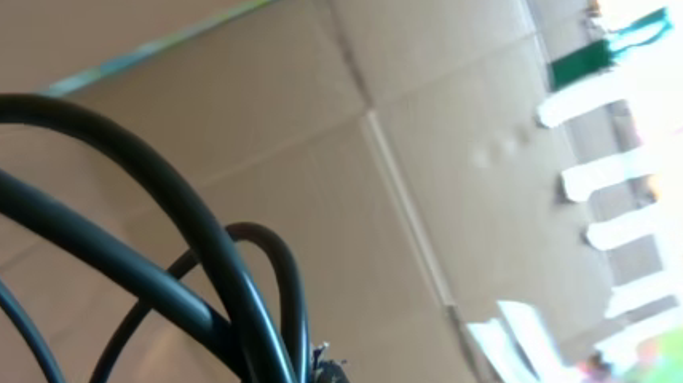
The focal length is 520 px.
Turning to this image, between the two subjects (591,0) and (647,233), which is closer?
(591,0)

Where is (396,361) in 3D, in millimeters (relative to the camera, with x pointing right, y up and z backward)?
(98, -308, -942)

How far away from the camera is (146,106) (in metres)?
0.793

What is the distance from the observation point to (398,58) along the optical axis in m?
0.848

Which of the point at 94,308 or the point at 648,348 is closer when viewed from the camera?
the point at 94,308

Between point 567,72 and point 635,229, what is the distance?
32.3cm

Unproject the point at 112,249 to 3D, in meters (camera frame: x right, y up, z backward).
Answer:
(-0.034, -0.009, -0.075)

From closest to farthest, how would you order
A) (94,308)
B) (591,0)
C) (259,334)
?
(259,334), (94,308), (591,0)

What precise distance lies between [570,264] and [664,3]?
473 millimetres

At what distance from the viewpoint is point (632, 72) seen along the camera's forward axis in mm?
928

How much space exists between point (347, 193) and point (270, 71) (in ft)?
0.771

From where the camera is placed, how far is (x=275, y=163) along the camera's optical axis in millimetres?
842

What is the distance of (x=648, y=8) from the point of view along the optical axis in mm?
913

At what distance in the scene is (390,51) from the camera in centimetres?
84.4

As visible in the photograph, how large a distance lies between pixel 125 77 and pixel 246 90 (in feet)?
0.613

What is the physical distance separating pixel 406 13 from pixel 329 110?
0.643 feet

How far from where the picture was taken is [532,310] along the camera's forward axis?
0.974 m

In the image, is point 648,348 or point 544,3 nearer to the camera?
point 544,3

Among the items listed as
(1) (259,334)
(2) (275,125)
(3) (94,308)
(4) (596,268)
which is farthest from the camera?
(4) (596,268)

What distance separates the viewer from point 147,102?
2.602 ft

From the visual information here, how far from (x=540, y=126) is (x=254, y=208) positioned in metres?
0.506

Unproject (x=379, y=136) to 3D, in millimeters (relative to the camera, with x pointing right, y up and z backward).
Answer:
(60, 90, -864)

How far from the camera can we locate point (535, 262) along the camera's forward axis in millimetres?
958
